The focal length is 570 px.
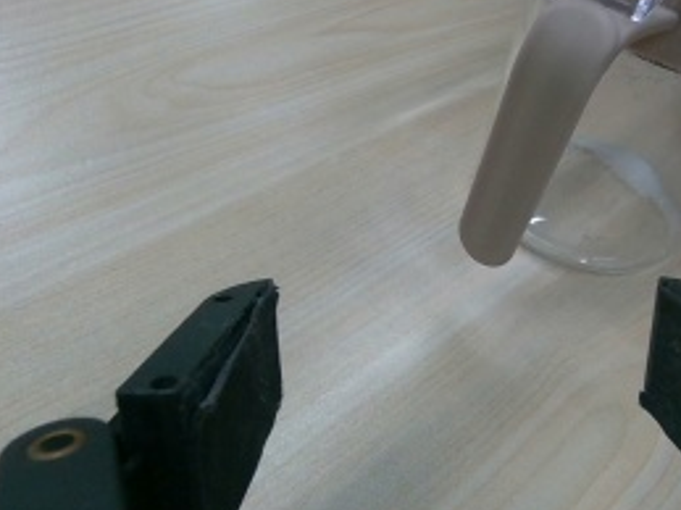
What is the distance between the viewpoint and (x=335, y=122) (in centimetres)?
22.4

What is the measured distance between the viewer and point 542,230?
0.176m

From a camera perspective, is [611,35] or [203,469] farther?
[611,35]

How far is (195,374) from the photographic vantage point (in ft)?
0.228

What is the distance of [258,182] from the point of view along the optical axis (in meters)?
0.201

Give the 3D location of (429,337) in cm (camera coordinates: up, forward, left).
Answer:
(-2.4, 16.3, -2.6)

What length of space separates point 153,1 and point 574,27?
0.718 feet

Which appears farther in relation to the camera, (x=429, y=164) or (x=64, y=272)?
(x=429, y=164)

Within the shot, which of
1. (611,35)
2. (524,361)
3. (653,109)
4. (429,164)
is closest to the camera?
(611,35)

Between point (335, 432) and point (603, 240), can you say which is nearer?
point (335, 432)

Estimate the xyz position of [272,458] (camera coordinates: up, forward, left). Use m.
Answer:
(-0.049, 0.140, 0.016)

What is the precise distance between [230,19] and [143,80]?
2.22 inches

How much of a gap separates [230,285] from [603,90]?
0.116 metres

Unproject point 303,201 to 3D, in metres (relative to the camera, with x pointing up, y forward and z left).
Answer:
(0.018, 0.197, 0.012)

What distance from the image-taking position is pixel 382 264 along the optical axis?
180 mm

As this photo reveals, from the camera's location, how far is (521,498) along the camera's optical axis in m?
0.134

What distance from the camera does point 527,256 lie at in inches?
7.27

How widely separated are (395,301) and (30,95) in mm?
154

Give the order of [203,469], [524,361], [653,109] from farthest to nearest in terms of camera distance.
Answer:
[524,361]
[653,109]
[203,469]

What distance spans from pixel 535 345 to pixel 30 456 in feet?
0.436

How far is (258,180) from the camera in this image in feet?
0.662

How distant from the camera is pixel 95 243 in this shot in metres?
0.181
